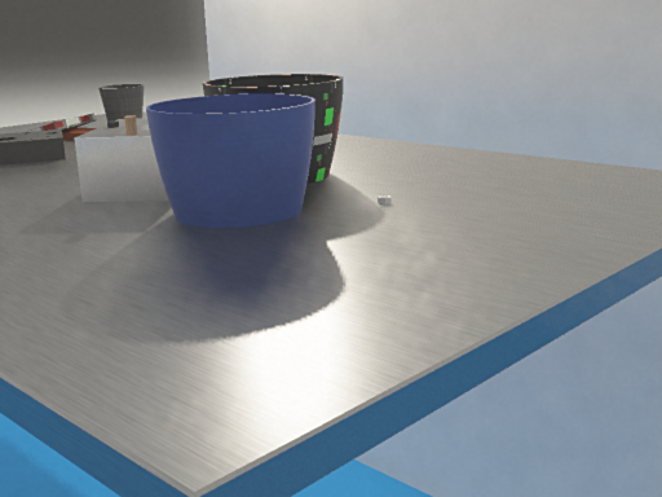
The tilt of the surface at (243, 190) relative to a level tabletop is 78°.
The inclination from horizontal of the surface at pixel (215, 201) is 77°.
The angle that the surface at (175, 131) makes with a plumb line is 5°.
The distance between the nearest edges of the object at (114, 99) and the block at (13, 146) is 0.164 m.
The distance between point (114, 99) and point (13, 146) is 0.280 m.
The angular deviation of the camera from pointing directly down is 73°.
